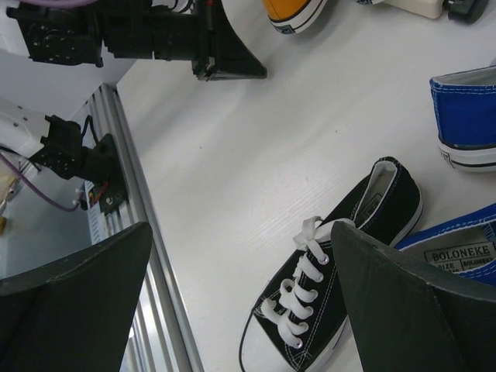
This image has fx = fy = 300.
If columns are counted from the image's right edge, is the orange shoe at pixel 290,15's column number minus the blue shoe at pixel 463,96's positive or negative?
A) negative B) positive
B) positive
Using screen coordinates where y increases downward, is the dy needed to move a cursor from the blue shoe at pixel 463,96 to the orange shoe at pixel 290,15 negative or positive?
A) positive B) negative
B) negative
Is it wrong to say the orange shoe at pixel 290,15 isn't to the right of the blue shoe at pixel 463,96?
A) yes B) no
B) no
